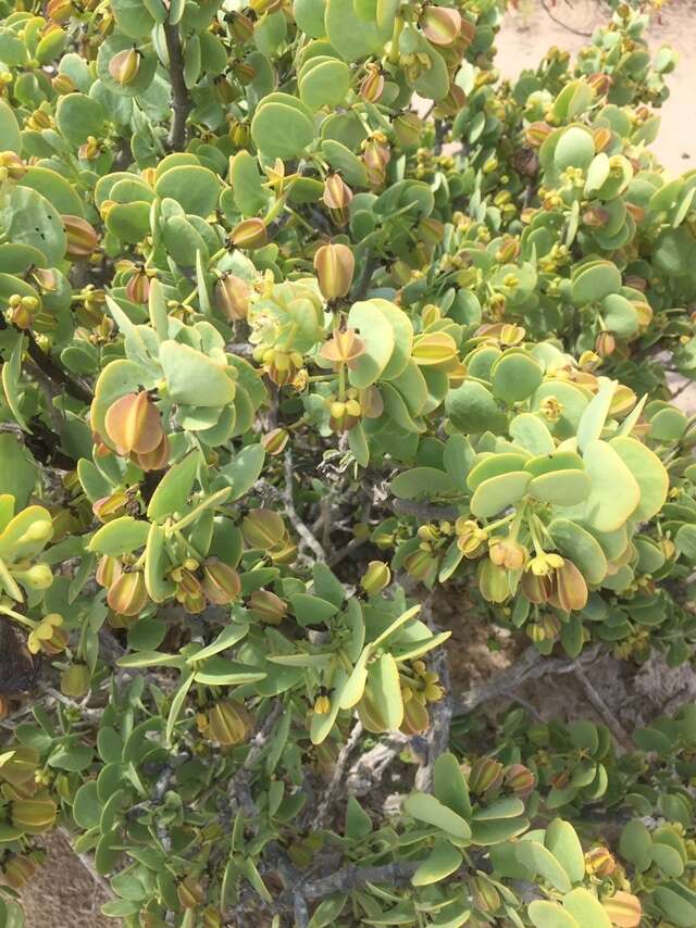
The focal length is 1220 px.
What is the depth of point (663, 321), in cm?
55.6
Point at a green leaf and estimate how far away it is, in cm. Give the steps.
Location: (609, 487)
Edge pixels: (604, 441), (613, 529)
Apparent span = √((613 − 604)² + (529 − 441)²) = 88 px
Actual span ≈ 2.4 cm
Depth = focal length × actual span ÷ apparent span = 1220 × 2.4 ÷ 88 = 33.3 cm
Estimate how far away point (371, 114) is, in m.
0.423
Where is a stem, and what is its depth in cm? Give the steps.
Location: (176, 88)
Edge pixels: (170, 23), (181, 150)
Apparent span = √((181 − 170)² + (150 − 23)²) = 127 px
Actual span ≈ 4.8 cm
Depth = focal length × actual span ÷ apparent span = 1220 × 4.8 ÷ 127 = 46.1 cm
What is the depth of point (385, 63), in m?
0.402
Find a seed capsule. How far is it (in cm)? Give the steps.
Location: (134, 424)
Edge pixels: (125, 394), (143, 453)
Apparent span = √((143 − 125)² + (453 − 394)²) = 62 px
Actual span ≈ 1.6 cm
Depth = focal length × actual span ÷ apparent span = 1220 × 1.6 ÷ 62 = 31.5 cm
